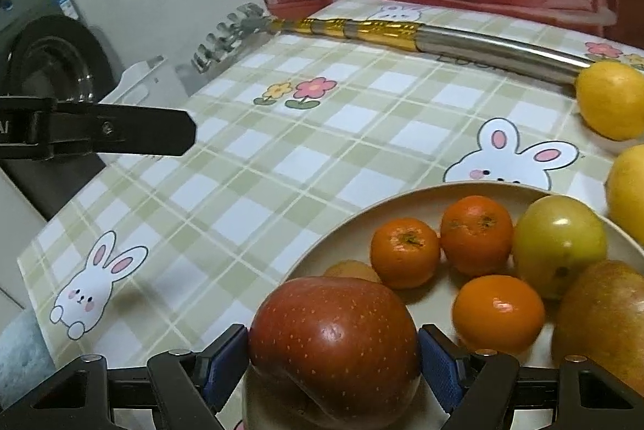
how far away is the washing machine from the camera in this shot
I need it in cm. A rough figure will do. Format: JSON
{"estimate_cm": 87}

How far would I have to move to get from the red apple located at (339, 339) to the washing machine located at (27, 42) in a straight line in cm? A rough figure will do. Format: JSON
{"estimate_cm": 133}

depth of the red apple located at (339, 339)
I need it in cm. A rough figure will do. Format: JSON
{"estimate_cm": 11}

I'd like to know the width of the red apple located at (339, 339). I need it in cm. A rough figure will do. Format: JSON
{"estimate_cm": 5}

